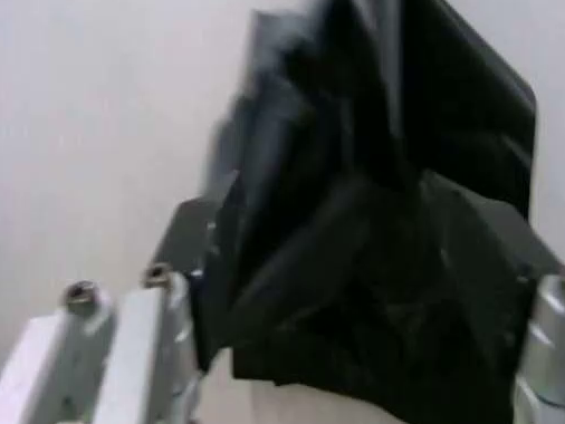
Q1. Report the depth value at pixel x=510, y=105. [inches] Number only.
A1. 11.2

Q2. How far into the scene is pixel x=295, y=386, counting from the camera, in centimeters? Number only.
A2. 45.6

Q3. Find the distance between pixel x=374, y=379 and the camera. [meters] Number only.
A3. 0.388

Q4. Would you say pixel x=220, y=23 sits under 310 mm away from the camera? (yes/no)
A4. No

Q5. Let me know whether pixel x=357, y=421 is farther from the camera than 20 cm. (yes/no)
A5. Yes

